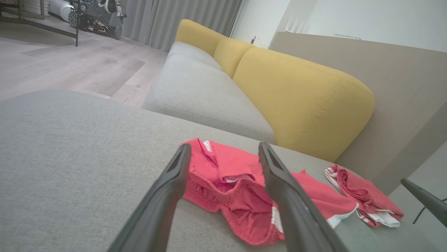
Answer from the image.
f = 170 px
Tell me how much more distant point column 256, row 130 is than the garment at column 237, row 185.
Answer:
About 0.491 m.
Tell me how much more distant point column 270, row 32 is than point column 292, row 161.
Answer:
About 1.352 m.
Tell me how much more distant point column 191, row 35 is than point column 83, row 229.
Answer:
About 2.412 m.
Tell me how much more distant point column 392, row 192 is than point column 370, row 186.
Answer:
About 0.356 m.
